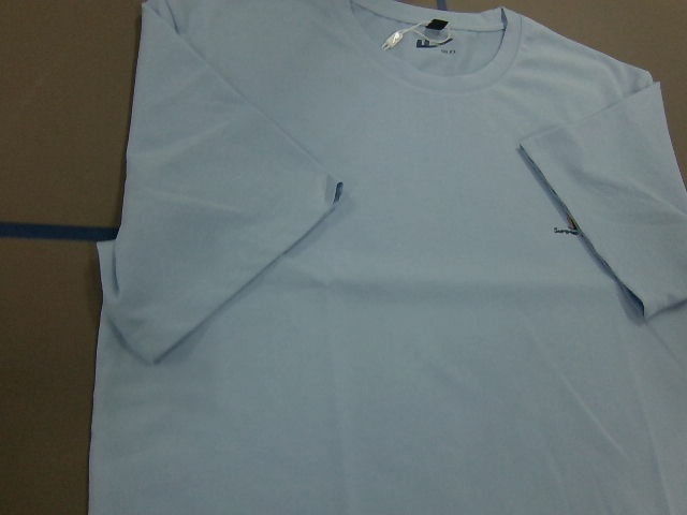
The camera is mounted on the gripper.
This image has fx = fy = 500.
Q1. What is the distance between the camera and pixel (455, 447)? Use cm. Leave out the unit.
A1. 31.8

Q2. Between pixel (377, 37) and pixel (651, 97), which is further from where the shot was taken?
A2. pixel (651, 97)

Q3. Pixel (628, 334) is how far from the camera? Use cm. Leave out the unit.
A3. 38.5

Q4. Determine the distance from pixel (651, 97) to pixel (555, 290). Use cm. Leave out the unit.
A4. 26.0

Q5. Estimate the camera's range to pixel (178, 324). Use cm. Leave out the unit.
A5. 29.5

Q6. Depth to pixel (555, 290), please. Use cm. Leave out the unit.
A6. 37.9

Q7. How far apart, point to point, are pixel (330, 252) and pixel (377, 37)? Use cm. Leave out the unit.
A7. 20.4

